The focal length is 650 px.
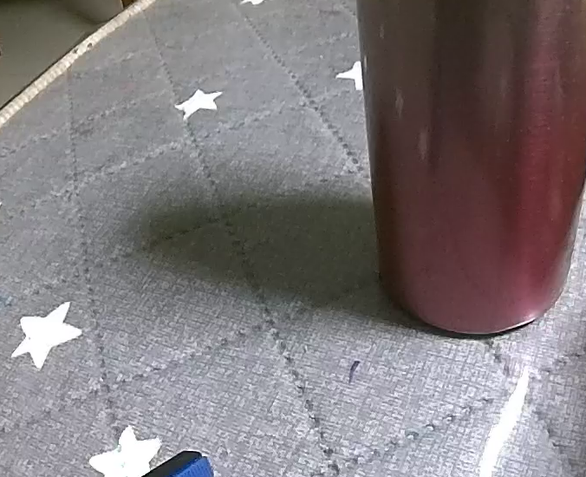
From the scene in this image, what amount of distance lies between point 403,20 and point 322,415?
10.1 centimetres

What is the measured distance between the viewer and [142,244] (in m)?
0.223

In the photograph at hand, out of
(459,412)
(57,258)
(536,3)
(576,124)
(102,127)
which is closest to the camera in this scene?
(536,3)

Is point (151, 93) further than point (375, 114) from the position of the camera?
Yes

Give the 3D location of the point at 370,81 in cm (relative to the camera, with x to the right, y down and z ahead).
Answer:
(1.7, -3.7, 14.9)

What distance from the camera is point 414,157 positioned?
0.149 meters

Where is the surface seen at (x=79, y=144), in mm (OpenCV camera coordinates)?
(-96, -42, 275)

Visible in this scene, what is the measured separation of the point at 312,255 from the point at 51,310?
90mm

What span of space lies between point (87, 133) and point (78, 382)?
13.3cm

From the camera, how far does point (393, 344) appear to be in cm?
18.0

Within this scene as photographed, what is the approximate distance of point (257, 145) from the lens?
0.255m

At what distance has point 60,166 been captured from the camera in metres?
0.265

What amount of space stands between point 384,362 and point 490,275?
0.039 meters

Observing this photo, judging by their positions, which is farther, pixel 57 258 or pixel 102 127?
pixel 102 127

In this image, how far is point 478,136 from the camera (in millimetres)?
138

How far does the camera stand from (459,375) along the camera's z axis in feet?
0.558

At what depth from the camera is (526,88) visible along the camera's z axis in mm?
129

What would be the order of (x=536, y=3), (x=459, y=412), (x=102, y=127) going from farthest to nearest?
(x=102, y=127) > (x=459, y=412) > (x=536, y=3)

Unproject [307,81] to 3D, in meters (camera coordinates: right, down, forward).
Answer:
(0.005, -0.070, 0.286)

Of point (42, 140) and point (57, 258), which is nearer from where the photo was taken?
point (57, 258)

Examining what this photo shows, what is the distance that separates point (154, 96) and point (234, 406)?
172 mm

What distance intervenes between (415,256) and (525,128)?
4.9cm

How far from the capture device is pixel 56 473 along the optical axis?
0.164m
